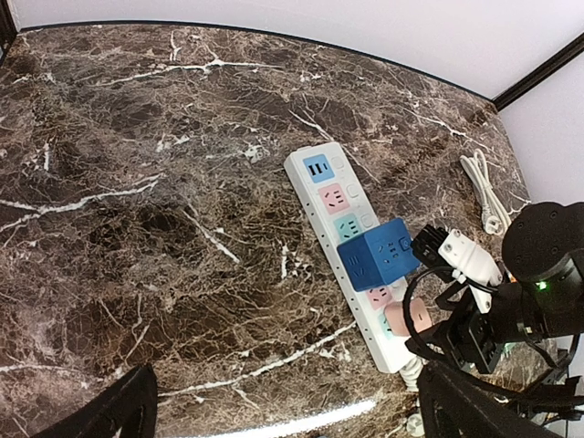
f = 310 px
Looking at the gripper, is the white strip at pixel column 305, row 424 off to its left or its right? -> The answer is right.
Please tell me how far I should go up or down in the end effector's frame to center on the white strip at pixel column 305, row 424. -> Shift 255 millimetres down.
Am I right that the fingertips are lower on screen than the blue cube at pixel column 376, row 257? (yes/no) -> Yes.
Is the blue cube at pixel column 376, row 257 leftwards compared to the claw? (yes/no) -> no
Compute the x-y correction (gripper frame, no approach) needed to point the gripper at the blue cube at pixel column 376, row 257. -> Go 88 millimetres right and 70 millimetres down.
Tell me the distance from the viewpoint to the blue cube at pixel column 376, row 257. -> Roughly 302 millimetres.
